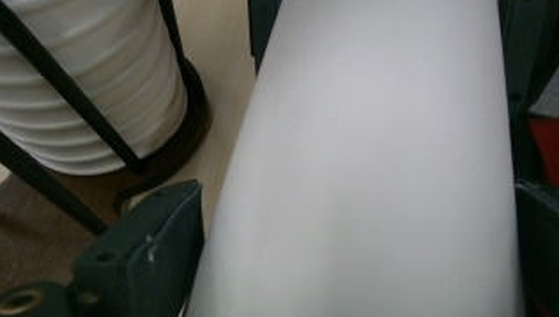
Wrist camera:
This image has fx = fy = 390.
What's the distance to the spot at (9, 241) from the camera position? ~7.4 in
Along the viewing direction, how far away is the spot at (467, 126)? ~2.8 in
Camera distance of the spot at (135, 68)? ~6.6 in
